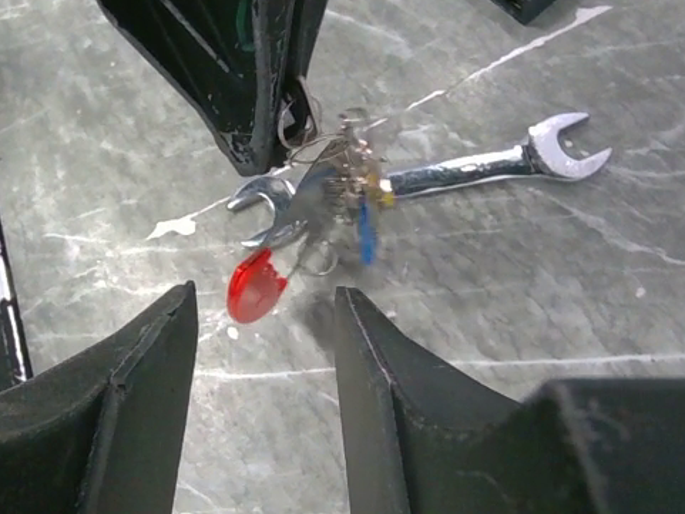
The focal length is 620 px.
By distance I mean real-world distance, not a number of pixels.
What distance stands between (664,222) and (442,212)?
0.118 meters

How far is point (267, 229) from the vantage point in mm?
386

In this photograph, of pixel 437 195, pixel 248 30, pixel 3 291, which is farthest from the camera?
pixel 3 291

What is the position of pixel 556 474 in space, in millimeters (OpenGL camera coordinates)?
(12, -12, -36)

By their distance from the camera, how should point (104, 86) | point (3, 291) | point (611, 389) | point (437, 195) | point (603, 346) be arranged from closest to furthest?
point (611, 389)
point (603, 346)
point (437, 195)
point (3, 291)
point (104, 86)

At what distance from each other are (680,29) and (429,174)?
0.570 feet

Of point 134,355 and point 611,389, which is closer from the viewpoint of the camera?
point 611,389

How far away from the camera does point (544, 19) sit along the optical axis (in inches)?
15.61

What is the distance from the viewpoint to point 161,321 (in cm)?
11.4

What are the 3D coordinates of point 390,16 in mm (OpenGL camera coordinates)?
(33, 165, -418)

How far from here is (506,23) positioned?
1.314 ft

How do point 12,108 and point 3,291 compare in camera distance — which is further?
point 12,108

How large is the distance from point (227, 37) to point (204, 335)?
0.757 ft

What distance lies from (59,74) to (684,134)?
430mm

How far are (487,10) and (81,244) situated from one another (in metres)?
0.313

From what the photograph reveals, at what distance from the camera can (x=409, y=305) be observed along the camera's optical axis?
1.176ft

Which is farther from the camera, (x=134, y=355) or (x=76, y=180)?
(x=76, y=180)

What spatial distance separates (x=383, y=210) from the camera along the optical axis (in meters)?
0.376

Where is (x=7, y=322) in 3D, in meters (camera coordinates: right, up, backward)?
(-0.225, -0.044, -0.400)

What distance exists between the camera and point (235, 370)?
0.364 m

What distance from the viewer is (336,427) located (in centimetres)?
34.5

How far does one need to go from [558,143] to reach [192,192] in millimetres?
230

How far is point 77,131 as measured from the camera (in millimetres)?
437
